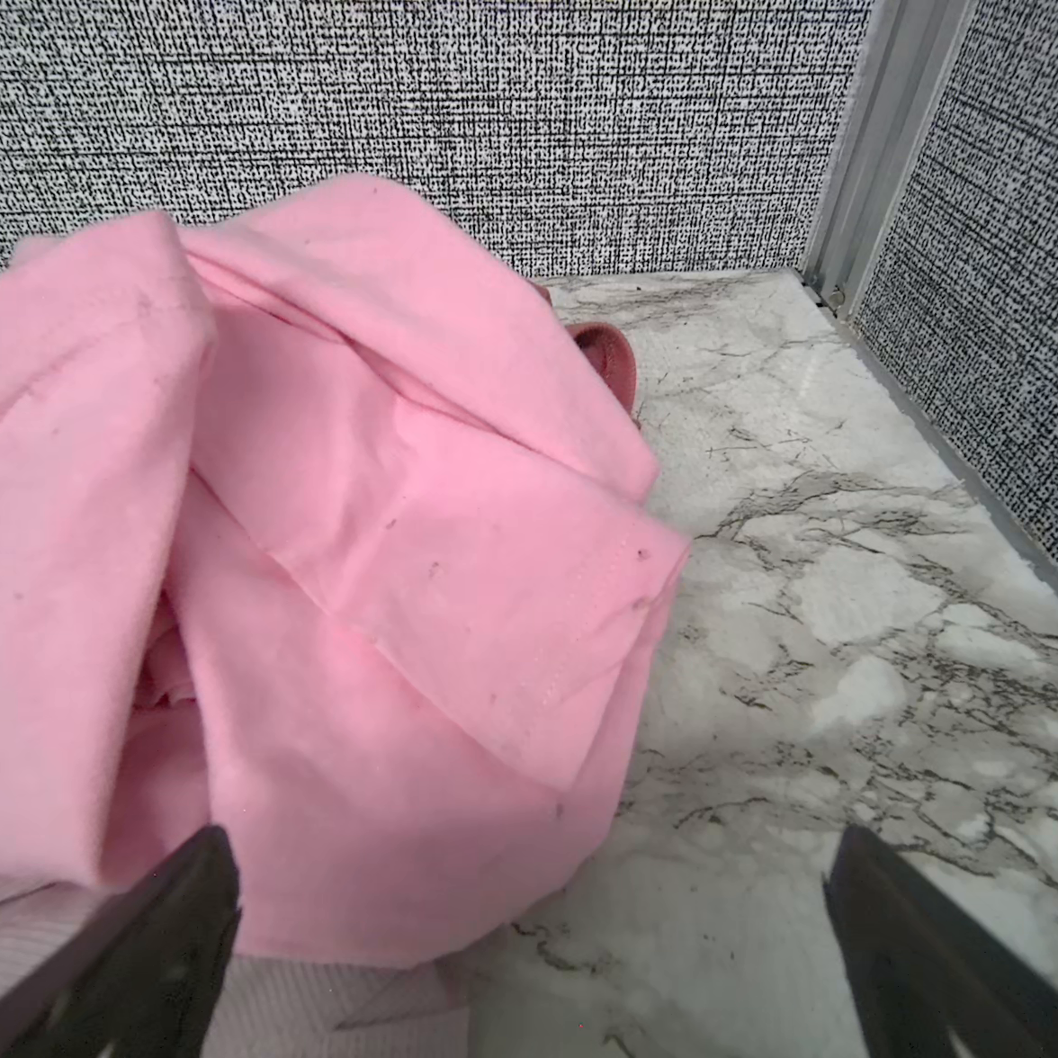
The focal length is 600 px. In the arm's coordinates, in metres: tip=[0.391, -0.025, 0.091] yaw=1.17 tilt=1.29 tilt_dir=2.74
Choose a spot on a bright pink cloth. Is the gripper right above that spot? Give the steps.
Bright pink cloth: pixel (284, 417)
Where the gripper would land: (531, 989)
Offset right in the picture ≈ -0.064 m
Offset up in the picture ≈ 0.097 m
Picture right, in the arm's axes = (cos(yaw), sin(yaw)) = (cos(1.17), sin(1.17)) = (0.390, 0.921)
Picture up, in the arm's axes = (-sin(yaw), cos(yaw)) = (-0.921, 0.390)
Move = offset right * picture right + offset up * picture up = -0.064 * (0.390, 0.921) + 0.097 * (-0.921, 0.390) = (-0.114, -0.021) m
Goal = tip + move = (0.391, -0.025) + (-0.114, -0.021) = (0.277, -0.046) m
Distance to move = sqrt((-0.114)^2 + (-0.021)^2) = 0.116 m
Lined up (within 0.02 m)? 0.116 >= 0.02, so no
